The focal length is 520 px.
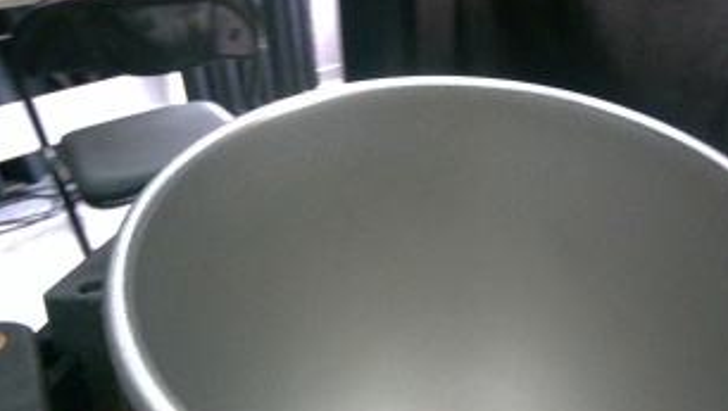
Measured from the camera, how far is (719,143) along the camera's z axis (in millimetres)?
1058

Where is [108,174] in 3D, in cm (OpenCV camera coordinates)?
(-49.0, -6.0, 101.0)

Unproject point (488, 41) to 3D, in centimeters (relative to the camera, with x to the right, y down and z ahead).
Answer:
(35.4, -46.6, 144.3)

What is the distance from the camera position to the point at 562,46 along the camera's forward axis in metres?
1.274

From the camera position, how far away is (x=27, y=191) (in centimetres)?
185.6

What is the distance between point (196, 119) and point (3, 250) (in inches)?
33.03

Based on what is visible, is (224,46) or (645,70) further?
(645,70)

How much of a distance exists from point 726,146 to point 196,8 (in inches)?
43.32

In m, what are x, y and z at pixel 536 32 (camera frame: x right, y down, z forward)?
(0.449, -0.452, 1.316)

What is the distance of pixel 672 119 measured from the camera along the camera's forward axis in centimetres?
112.0

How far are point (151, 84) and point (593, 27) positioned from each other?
1.373 meters

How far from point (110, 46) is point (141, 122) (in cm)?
33.4

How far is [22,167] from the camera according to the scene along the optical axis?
1829mm

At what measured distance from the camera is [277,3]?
2.160 meters

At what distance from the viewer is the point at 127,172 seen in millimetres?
1013

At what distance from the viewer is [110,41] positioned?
918 mm

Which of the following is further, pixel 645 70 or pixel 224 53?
pixel 645 70

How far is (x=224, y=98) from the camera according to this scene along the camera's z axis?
7.420ft

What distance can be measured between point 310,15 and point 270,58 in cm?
28.1

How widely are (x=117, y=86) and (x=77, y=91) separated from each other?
4.58 inches
